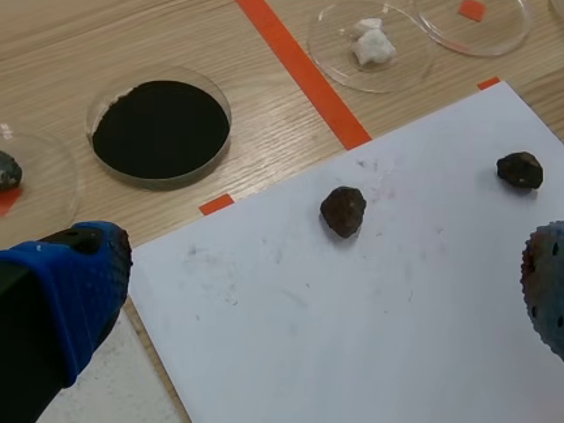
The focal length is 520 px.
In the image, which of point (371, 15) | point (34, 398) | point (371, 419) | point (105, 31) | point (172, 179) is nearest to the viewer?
point (34, 398)

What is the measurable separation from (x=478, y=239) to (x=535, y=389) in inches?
3.59

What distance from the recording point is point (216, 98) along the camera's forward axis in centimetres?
34.8

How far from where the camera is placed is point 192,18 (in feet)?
1.26

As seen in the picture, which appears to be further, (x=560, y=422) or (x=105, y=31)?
(x=105, y=31)

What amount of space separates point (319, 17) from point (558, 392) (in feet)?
0.98

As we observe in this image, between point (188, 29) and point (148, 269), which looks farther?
point (188, 29)

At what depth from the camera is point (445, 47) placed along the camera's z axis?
39.1cm

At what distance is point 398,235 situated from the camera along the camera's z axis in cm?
30.7

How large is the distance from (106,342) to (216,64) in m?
0.21

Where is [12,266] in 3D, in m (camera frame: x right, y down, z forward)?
(-0.045, 0.009, 0.084)

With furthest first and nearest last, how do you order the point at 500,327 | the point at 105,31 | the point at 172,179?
the point at 105,31, the point at 172,179, the point at 500,327

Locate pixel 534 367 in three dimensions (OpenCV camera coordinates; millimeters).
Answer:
(138, 85, 272)

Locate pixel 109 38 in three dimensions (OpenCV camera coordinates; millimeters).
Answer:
(-121, -121, 368)

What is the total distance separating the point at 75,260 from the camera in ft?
0.30

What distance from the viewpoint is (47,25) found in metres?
0.37

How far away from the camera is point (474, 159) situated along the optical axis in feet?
1.12

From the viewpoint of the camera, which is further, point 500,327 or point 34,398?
point 500,327

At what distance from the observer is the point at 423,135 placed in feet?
1.14

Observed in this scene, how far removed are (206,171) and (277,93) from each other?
79mm

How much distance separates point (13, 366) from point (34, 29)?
1.153 feet

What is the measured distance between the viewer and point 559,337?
0.317 feet

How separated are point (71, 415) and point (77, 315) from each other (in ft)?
0.54
